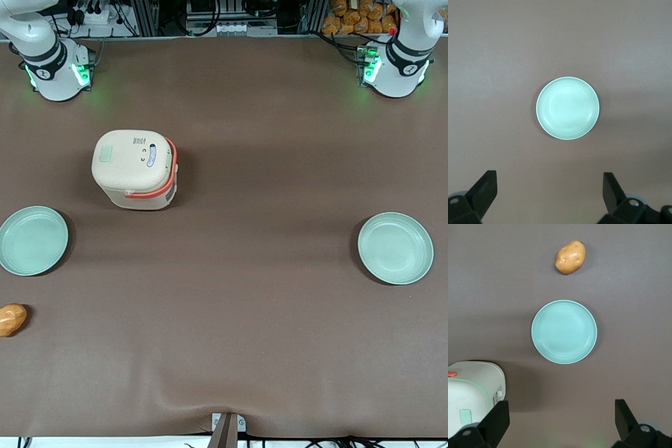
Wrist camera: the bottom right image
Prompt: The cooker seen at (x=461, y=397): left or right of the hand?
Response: Left, no doubt.

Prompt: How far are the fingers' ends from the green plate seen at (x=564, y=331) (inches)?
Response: About 16 in.

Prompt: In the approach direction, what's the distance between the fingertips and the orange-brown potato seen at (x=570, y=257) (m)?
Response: 0.35 m.

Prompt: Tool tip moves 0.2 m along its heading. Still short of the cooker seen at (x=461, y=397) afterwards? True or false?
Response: True

